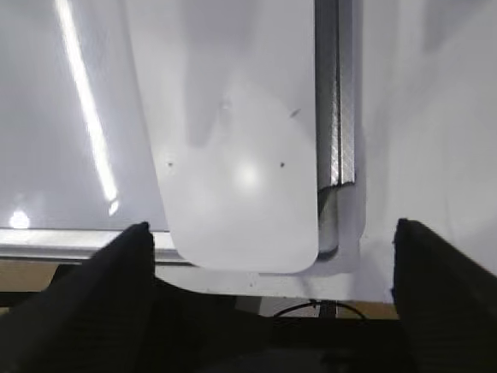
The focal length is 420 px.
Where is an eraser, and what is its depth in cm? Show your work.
Position in the image: (232, 143)
Edges: (147, 123), (315, 120)
Apparent span = √((315 − 147)² + (123 − 120)²) = 168 px
Physical span ≈ 6.1 cm
Depth = focal length × physical span / apparent span = 420 × 6.1 / 168 = 15.2 cm
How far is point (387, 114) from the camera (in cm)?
18.4
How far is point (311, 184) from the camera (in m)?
0.154
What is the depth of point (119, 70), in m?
0.188
